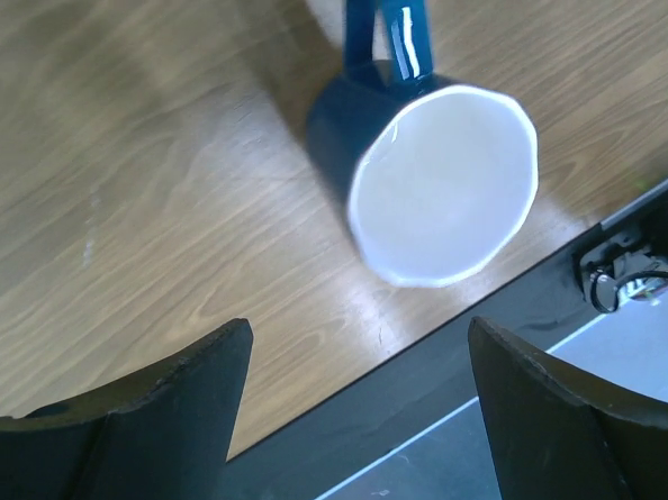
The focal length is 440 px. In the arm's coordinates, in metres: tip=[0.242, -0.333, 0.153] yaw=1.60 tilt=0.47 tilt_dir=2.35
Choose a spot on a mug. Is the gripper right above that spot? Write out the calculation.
Mug: at (425, 154)
Spot straight below the gripper: (276, 181)
Gap right in the image ≈ 0.039 m
Gap up in the image ≈ 0.044 m
Image right, in the arm's axes = (cos(yaw), sin(yaw)) = (cos(1.60), sin(1.60)) = (-0.029, 1.000)
Image up, in the arm's axes = (-sin(yaw), cos(yaw)) = (-1.000, -0.029)
Move = gap right × image right + gap up × image up = 0.039 × (-0.029, 1.000) + 0.044 × (-1.000, -0.029) = (-0.045, 0.038) m
Goal = tip + move = (0.242, -0.333) + (-0.045, 0.038) = (0.197, -0.295) m
Length of the move = √((-0.045)² + 0.038²) = 0.059 m
Lined up (within 0.02 m)? 0.059 ≥ 0.02, so no
